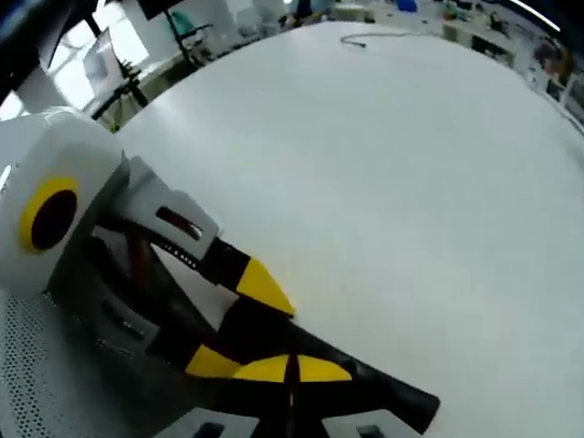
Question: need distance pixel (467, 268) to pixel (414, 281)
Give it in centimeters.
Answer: 5

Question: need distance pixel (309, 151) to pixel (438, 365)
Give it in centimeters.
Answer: 22

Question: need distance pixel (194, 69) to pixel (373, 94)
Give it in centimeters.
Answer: 188

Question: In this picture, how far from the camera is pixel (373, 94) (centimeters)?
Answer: 29

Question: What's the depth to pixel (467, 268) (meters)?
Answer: 0.13

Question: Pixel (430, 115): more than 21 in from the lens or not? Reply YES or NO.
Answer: NO

